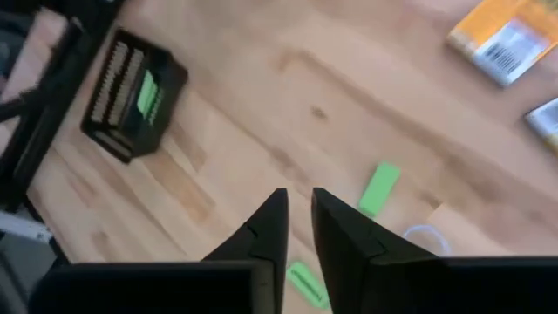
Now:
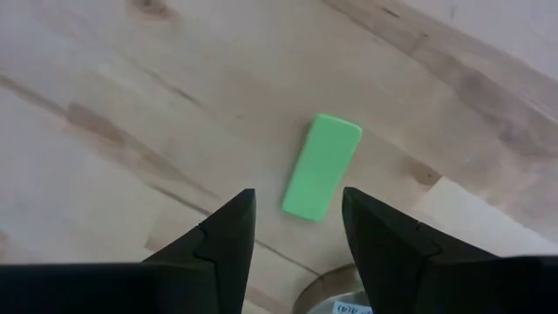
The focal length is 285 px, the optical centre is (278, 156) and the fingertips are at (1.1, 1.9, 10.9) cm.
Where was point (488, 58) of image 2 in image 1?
[462, 151]
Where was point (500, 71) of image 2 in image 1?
[468, 158]
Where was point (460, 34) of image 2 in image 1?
[449, 140]
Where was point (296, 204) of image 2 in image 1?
[366, 203]
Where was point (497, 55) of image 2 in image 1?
[466, 151]
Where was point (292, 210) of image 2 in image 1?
[364, 207]
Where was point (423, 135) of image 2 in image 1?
[431, 180]
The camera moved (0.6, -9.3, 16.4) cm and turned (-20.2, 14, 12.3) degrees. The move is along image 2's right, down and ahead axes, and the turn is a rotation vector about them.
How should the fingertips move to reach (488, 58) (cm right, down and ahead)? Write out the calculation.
Same point in image 1: (462, 151)
Lens distortion: small
Without the rotation = (462, 151) rotated by (20.2, -14, -12.3) degrees = (371, 21)
Disparity in x = 371 − 488 = -117 px
Pixels from centre = 371 − 278 = 93 px
Depth = (focal length × move right − pixels from centre × move ahead) ÷ disparity = (285 × 0.6 − 93 × 16.4) ÷ (-117) = (171 − 1525.2) ÷ (-117) = -1354.2 ÷ (-117) = 11.6 cm
Right of the camera ≈ 8.7 cm
Down from the camera ≈ -4.1 cm
Offset = (right, down, depth) − fingertips = (8.7, -4.1, 11.6) − (1.1, 1.9, 10.9) = (7.6, -6.0, 0.7) cm
Between the fingers? no
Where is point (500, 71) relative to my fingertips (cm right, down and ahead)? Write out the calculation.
Same point in image 1: (468, 158)
Lens distortion: small
Without the rotation = (468, 158) rotated by (20.2, -14, -12.3) degrees = (377, 27)
Disparity in x = 377 − 500 = -123 px
Pixels from centre = 377 − 278 = 99 px
Depth = (focal length × move right − pixels from centre × move ahead) ÷ disparity = (285 × 0.6 − 99 × 16.4) ÷ (-123) = (171 − 1623.6) ÷ (-123) = -1452.6 ÷ (-123) = 11.8 cm
Right of the camera = (x − centre x) × depth ÷ focal length = (500 − 278) × 11.8 ÷ 285 = 9.2 cm
Down from the camera = (y − centre y) × depth ÷ focal length = (71 − 156) × 11.8 ÷ 285 = -3.5 cm
Offset = (right, down, depth) − fingertips = (9.2, -3.5, 11.8) − (1.1, 1.9, 10.9) = (8.1, -5.4, 0.9) cm
Between the fingers? no
